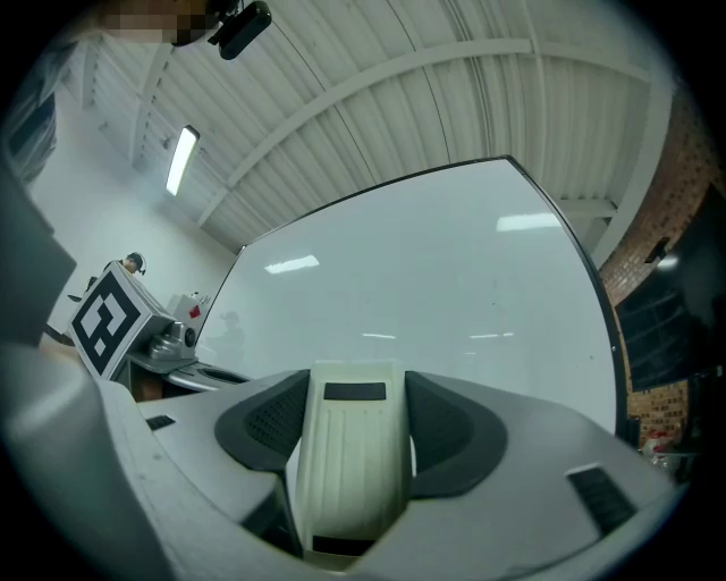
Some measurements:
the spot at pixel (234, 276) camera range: 60 cm
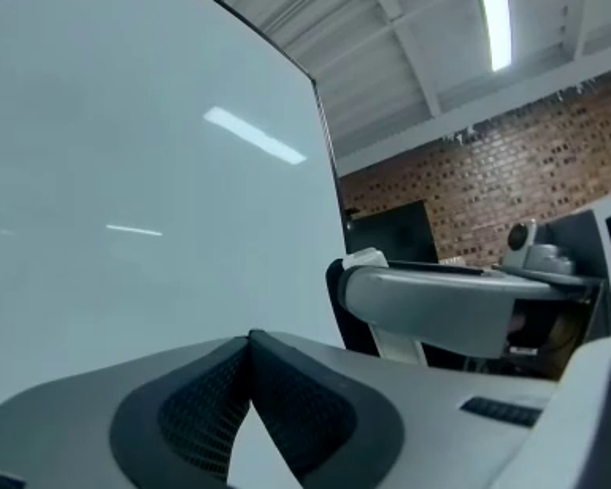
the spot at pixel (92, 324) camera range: 11 cm
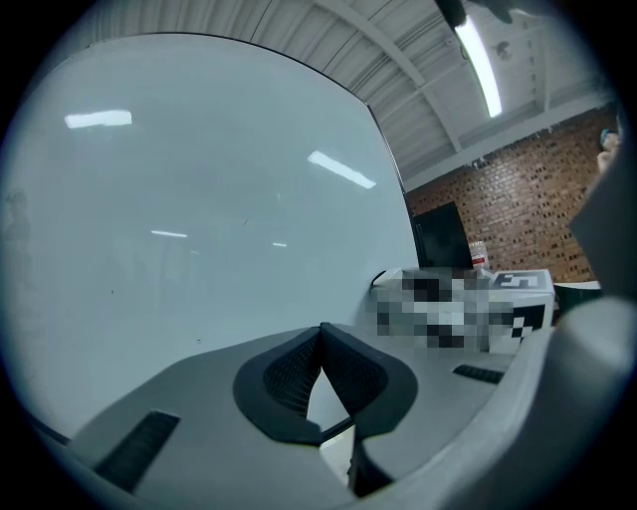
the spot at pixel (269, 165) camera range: 15 cm
